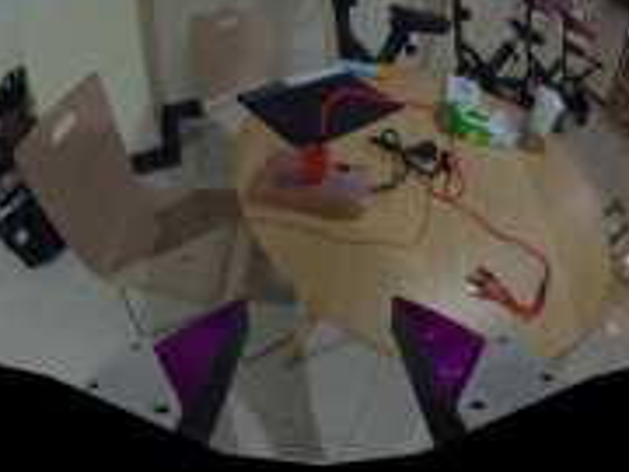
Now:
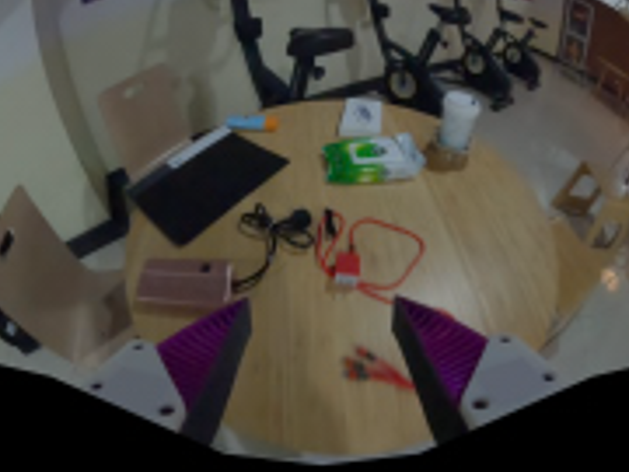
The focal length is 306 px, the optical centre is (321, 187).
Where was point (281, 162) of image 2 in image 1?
[397, 105]
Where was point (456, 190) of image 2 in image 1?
[540, 169]
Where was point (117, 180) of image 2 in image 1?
[174, 113]
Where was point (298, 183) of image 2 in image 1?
[414, 127]
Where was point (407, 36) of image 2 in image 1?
[479, 44]
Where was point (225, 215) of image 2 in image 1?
[348, 135]
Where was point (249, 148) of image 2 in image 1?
[365, 88]
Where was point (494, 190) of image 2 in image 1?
[566, 179]
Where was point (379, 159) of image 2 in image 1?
[484, 123]
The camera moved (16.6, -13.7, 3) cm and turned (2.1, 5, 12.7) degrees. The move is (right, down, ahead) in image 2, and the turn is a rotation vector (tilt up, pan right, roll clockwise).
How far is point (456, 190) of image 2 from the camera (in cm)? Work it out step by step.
In image 1: (540, 169)
Lens distortion: too large to triangulate
Estimated depth ≈ 62.0 cm
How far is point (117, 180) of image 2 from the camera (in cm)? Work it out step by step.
In image 1: (174, 113)
Lens distortion: too large to triangulate
Estimated depth ≈ 178.1 cm
